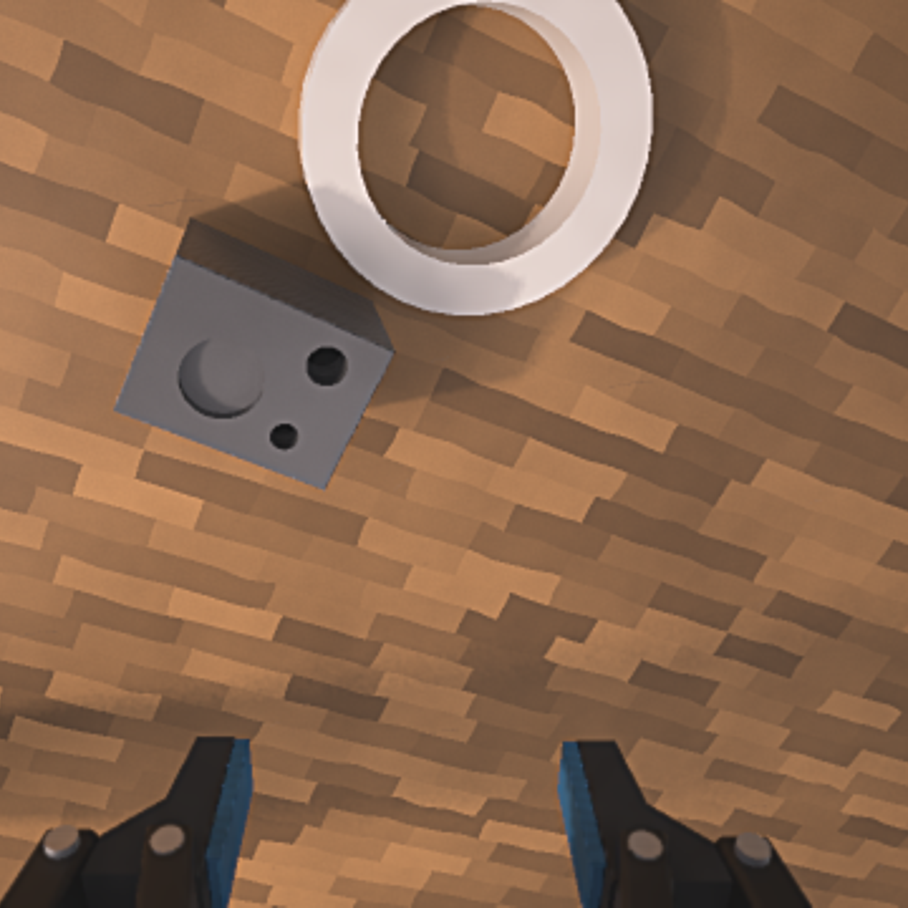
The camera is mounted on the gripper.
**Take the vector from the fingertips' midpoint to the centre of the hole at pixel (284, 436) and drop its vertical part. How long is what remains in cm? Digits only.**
1.7

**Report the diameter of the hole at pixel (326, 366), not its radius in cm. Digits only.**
1.2

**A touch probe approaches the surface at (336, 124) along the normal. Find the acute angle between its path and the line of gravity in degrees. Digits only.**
0

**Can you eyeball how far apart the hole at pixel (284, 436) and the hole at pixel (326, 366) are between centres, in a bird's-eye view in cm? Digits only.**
2.5

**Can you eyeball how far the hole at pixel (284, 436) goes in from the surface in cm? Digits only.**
1.2

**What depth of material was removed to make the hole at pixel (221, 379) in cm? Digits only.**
0.5

